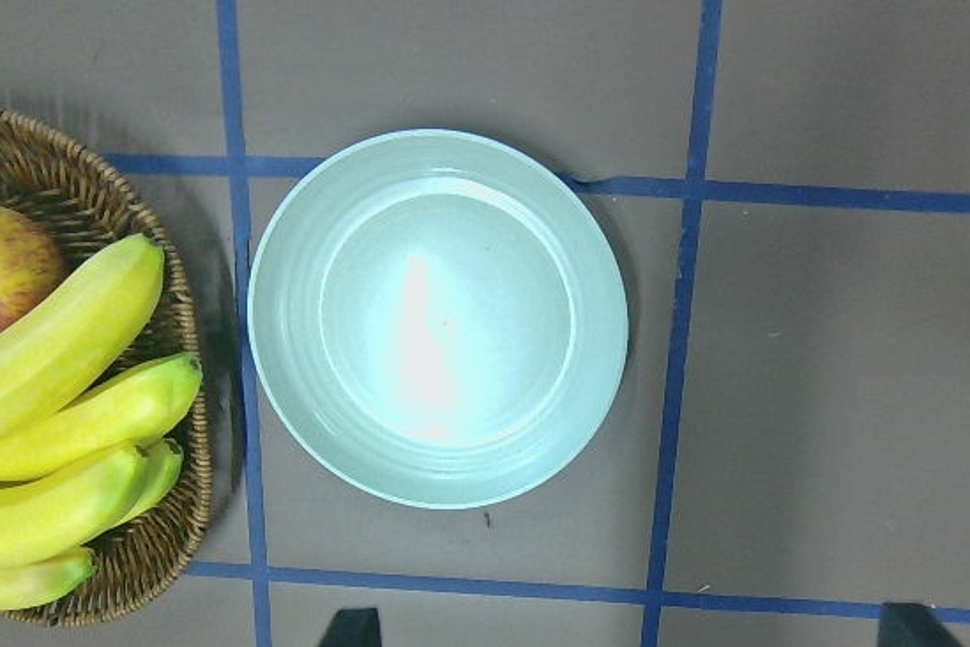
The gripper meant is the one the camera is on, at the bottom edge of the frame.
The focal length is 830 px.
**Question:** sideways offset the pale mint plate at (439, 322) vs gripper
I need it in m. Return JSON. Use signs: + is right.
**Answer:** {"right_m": -0.088}

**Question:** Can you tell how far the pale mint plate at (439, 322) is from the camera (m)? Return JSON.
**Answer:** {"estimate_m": 0.447}

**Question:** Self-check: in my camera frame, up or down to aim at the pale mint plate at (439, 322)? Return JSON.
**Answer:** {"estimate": "up"}

